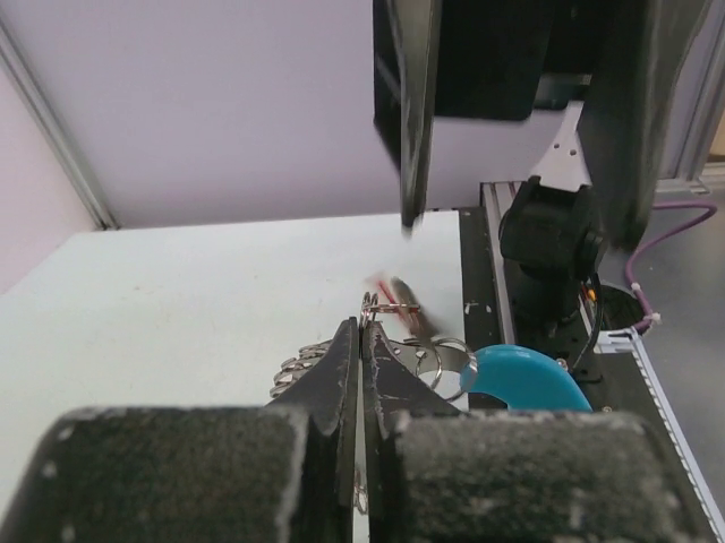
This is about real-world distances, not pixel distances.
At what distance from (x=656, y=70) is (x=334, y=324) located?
1.454ft

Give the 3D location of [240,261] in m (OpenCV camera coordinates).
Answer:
(-0.187, -0.020, 0.660)

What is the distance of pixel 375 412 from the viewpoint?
75 mm

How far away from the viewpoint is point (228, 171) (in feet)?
2.585

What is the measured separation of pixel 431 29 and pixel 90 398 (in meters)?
0.526

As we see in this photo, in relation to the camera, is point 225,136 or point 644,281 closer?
point 644,281

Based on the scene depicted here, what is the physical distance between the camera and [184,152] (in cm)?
77.8

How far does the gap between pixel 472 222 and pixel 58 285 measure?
0.642 metres

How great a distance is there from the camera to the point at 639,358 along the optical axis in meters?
0.421

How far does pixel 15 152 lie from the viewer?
28.09 inches

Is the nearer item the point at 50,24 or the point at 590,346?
the point at 590,346

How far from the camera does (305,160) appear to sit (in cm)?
75.4

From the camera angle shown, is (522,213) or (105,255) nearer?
(522,213)

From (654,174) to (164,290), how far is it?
636 mm

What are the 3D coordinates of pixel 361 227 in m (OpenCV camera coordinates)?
(-0.007, -0.073, 0.690)

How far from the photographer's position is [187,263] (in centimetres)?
68.0

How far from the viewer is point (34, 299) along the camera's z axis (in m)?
0.656

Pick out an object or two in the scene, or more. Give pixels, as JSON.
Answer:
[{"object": "small red key", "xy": [386, 291]}]
